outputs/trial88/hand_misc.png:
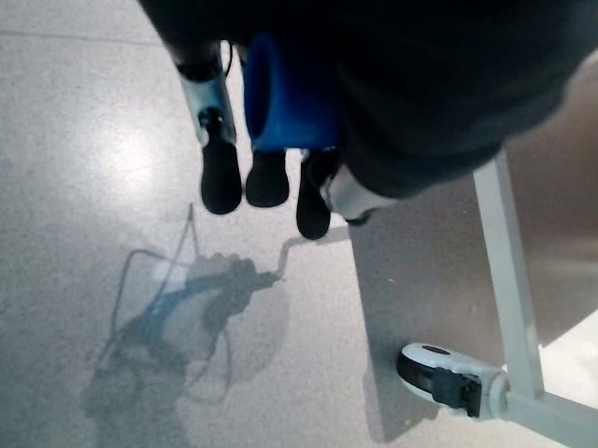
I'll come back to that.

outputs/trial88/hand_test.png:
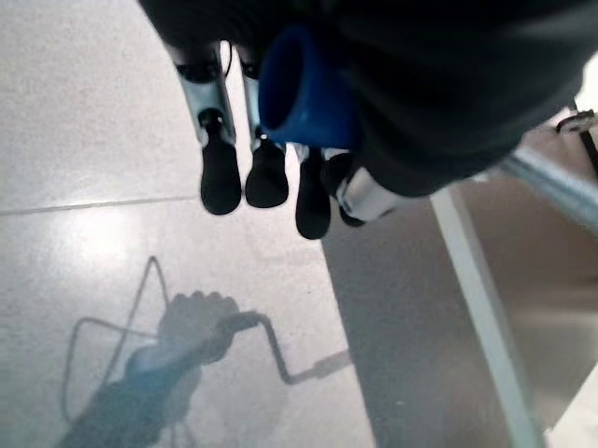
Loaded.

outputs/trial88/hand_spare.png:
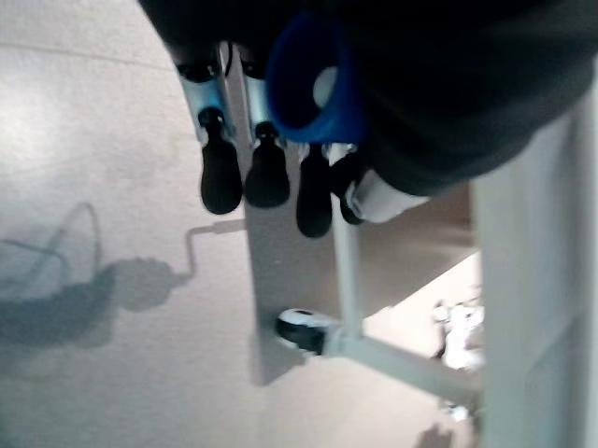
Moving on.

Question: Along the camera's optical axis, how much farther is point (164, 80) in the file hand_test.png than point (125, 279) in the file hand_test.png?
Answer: 107 millimeters

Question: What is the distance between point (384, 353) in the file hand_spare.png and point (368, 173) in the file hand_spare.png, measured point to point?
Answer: 465 millimeters

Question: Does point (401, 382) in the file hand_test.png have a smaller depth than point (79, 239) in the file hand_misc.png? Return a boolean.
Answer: false

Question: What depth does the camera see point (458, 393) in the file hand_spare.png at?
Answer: 398 millimeters

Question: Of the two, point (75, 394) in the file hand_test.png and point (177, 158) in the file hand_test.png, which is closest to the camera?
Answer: point (75, 394) in the file hand_test.png

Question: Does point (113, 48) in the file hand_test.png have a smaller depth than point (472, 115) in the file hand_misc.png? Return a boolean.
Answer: false

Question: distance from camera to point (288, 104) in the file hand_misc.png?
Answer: 72 millimeters

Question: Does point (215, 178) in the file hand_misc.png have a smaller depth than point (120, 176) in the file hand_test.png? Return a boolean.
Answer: true

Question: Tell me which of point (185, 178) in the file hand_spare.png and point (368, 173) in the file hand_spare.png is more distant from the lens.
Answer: point (185, 178) in the file hand_spare.png

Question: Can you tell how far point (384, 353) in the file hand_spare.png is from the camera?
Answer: 488 millimeters

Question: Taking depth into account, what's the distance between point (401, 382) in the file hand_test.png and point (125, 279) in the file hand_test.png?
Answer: 450 millimeters

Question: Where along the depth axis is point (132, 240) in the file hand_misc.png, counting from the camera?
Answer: 341 millimeters

